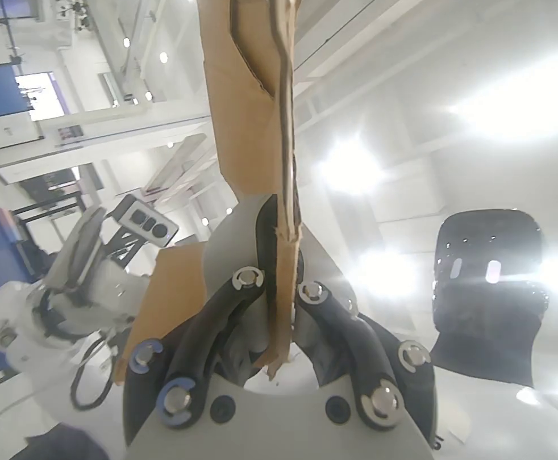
(1) Distance between the surface at (387, 213) and the surface at (305, 262) please
Solution: 223.8 in
(2) How far are the surface at (30, 311) and the surface at (357, 115) from each other?
Solution: 222.9 in
(3) I want to know how far the surface at (174, 348) is from the camera.
Solution: 3.0 in
(4) Distance from camera: which is greater, the surface at (305, 262) or the surface at (357, 115)?
Solution: the surface at (357, 115)
(5) What's the camera depth reading for the surface at (3, 338)?
Solution: 10.5 in
(6) The surface at (387, 213): more than 300 in from the lens or not? (yes/no)
Solution: no
(7) Give the depth of the surface at (30, 311) relative to the camera.
Solution: 9.7 in
(8) Measure how far the surface at (516, 295) and the surface at (174, 348) are from each other.
Solution: 18.3 in
